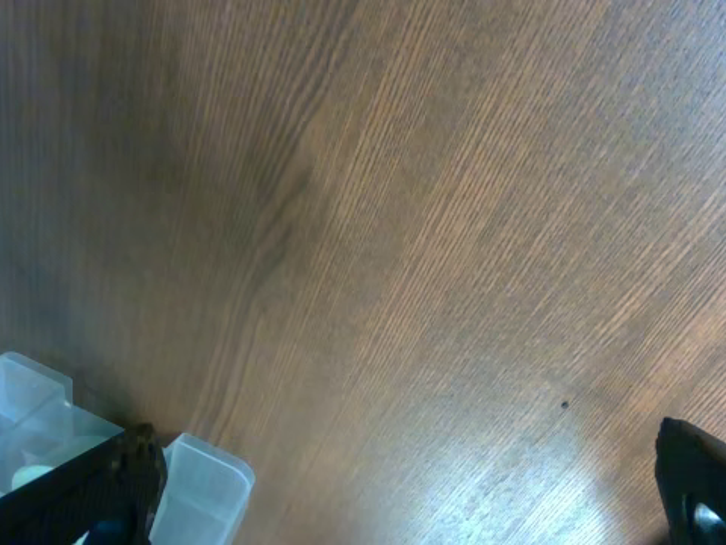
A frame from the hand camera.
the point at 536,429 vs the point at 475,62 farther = the point at 536,429
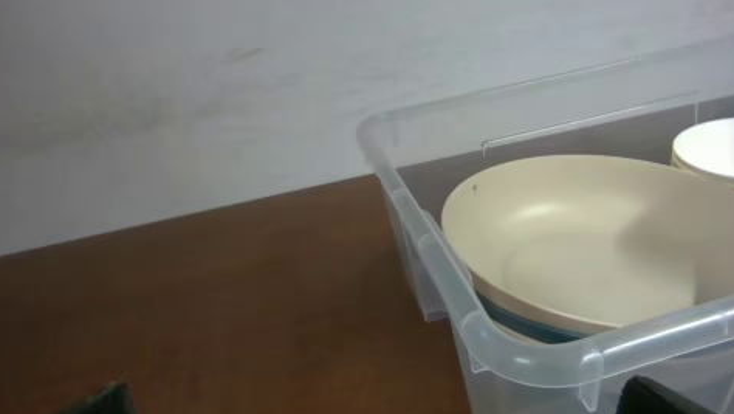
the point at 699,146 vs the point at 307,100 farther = the point at 307,100
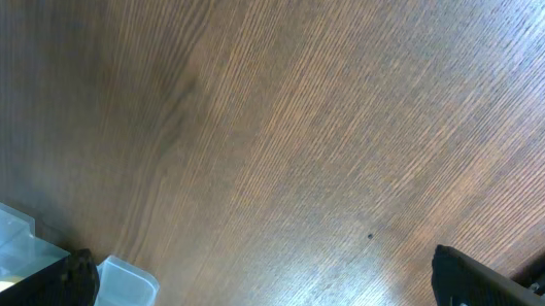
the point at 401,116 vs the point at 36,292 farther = the point at 401,116
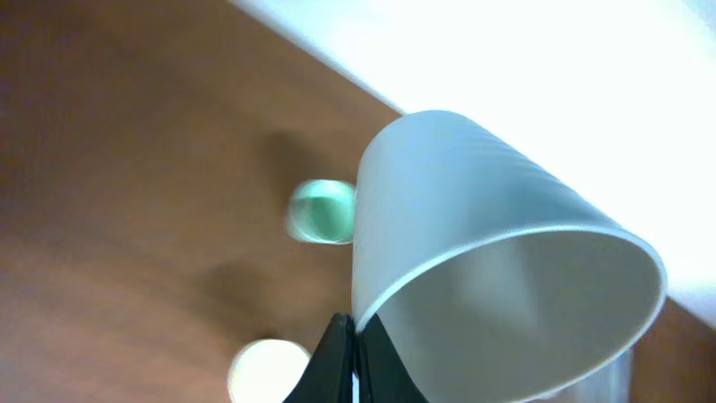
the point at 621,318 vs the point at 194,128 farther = the point at 194,128
